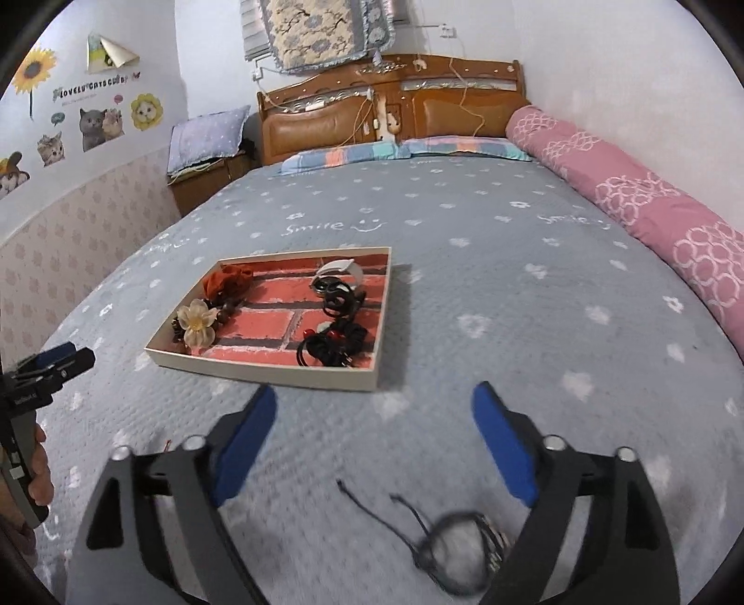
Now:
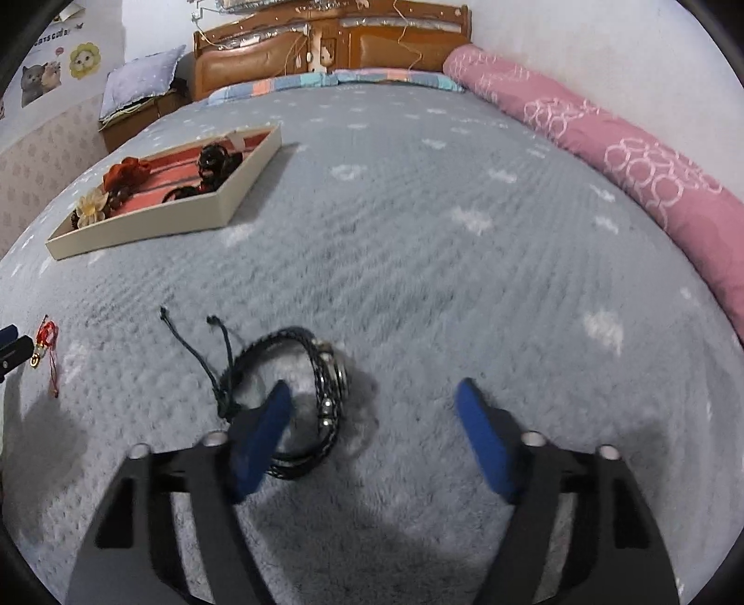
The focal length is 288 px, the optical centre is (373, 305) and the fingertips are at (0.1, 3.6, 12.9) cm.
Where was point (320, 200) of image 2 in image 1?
[460, 371]
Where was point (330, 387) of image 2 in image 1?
[496, 547]
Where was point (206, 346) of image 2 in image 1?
[392, 517]
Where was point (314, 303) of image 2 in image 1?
[476, 485]
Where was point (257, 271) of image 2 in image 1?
[425, 454]
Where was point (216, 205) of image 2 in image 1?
[369, 378]
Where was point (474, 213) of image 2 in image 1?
[580, 375]
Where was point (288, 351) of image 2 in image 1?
[462, 521]
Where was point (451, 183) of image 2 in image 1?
[562, 337]
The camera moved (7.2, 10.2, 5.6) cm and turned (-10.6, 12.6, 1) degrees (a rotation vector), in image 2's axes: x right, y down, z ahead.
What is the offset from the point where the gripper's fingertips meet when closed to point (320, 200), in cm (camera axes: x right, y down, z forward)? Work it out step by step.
In image 1: (460, 371)
Lens distortion: too large to triangulate
Depth by eye ~ 24.3 cm
Right of the camera ~ -4.8 cm
Down from the camera ~ -9.4 cm
Offset = (right, down, depth) - fingertips = (-4.8, -9.4, 24.3) - (0.1, 3.6, 12.9) = (-4.9, -13.0, 11.4) cm
Is that point where the fingertips would close? no
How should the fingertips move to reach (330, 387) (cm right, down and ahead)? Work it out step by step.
In image 1: (496, 547)
Lens distortion: too large to triangulate
Depth by eye ~ 11.1 cm
Right of the camera = (x - centre x) * depth / focal length = (330 - 373) * 11.1 / 288 = -1.7 cm
Down from the camera = (y - centre y) * depth / focal length = (387 - 305) * 11.1 / 288 = 3.2 cm
Offset = (right, down, depth) - fingertips = (-1.7, 3.2, 11.1) - (0.1, 3.6, 12.9) = (-1.8, -0.4, -1.8) cm
Is that point where the fingertips would close? yes
